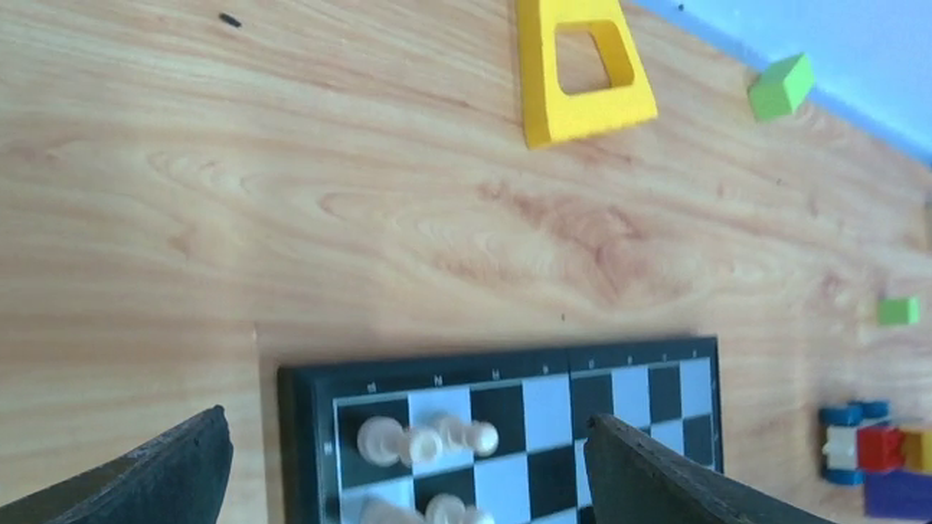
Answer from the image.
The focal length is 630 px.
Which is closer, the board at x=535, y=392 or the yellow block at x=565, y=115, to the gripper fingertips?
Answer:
the board
